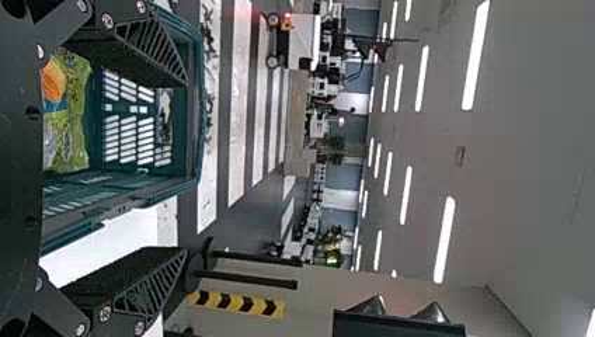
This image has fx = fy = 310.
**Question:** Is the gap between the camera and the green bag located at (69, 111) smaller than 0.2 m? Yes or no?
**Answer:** No.

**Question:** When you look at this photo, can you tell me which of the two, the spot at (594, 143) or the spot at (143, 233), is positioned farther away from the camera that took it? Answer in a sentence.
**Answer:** That's the spot at (594, 143).

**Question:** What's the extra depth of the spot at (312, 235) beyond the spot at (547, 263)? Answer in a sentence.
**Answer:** I'd say 7.85 m.

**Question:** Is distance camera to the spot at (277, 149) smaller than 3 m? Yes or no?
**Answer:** No.

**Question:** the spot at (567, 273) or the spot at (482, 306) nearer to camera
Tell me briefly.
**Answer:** The spot at (567, 273), I think.

